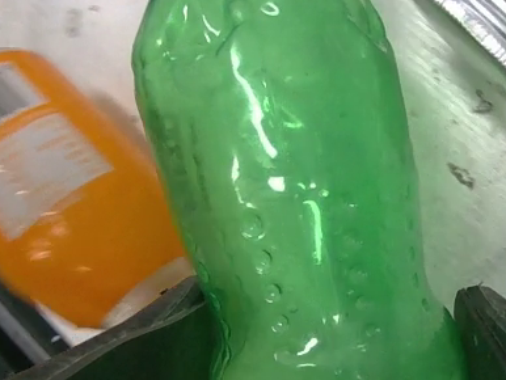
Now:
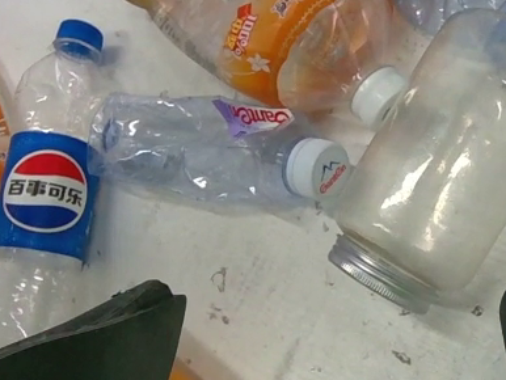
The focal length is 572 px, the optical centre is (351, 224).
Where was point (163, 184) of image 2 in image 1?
out of view
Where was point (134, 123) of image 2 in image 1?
out of view
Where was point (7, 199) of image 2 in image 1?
out of view
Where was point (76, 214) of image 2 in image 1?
out of view
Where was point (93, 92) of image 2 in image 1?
out of view
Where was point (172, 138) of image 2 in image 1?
out of view
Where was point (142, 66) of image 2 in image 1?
out of view
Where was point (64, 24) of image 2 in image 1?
out of view
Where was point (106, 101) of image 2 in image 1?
out of view
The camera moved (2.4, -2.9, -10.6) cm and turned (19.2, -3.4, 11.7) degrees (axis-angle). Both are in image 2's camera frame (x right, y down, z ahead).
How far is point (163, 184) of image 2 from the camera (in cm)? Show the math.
Match in image 1: out of view, so can't triangulate
Depth ~ 35.5 cm
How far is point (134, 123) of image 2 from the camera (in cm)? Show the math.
Match in image 1: out of view, so can't triangulate
Depth ~ 35.4 cm
